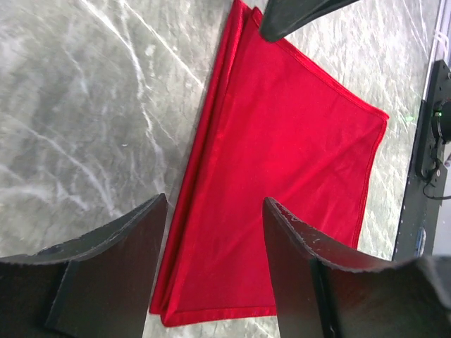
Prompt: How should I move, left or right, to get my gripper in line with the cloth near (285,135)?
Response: Hmm, right.

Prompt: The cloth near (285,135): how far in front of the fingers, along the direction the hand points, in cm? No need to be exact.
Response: Roughly 10 cm.

